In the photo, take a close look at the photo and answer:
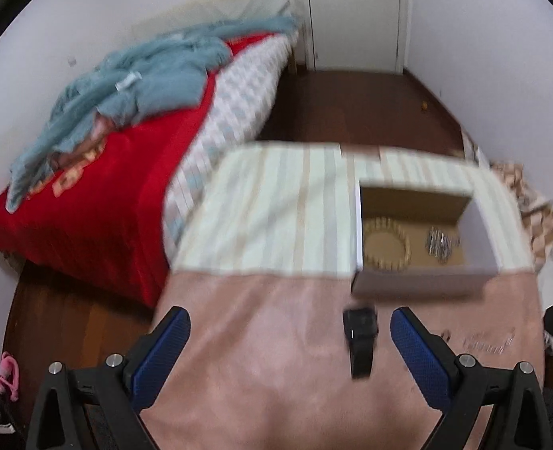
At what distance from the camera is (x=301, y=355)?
0.24 metres

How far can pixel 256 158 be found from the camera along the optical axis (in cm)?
45.1

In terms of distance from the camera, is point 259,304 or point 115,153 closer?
point 259,304

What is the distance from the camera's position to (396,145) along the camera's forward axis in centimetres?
114.6

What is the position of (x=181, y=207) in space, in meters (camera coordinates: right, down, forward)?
(-0.157, -0.029, 0.382)

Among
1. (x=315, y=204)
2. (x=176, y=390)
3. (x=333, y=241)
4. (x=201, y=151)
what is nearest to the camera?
(x=176, y=390)

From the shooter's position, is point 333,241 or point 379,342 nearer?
point 379,342

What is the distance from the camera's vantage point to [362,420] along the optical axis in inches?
7.32

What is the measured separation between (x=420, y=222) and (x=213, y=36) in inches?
73.87

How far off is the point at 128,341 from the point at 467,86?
2084 millimetres

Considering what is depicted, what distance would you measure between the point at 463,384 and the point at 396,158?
442 millimetres

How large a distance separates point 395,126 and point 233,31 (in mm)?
1299

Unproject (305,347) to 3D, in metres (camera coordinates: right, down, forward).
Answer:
(0.031, 0.137, 0.247)

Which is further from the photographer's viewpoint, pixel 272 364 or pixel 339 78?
pixel 339 78

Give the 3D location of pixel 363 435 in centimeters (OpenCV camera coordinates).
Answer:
(8.9, 22.2, 17.4)

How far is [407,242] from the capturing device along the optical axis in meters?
0.30

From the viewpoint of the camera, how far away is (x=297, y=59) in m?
1.93

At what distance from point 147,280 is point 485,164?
1.20 meters

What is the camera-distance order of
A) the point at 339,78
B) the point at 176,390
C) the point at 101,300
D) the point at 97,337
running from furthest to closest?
the point at 339,78 → the point at 101,300 → the point at 97,337 → the point at 176,390

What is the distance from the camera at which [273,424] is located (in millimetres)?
196

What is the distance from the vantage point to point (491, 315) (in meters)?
0.22

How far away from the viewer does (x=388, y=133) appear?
1.22m

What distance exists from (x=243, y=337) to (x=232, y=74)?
79.1cm
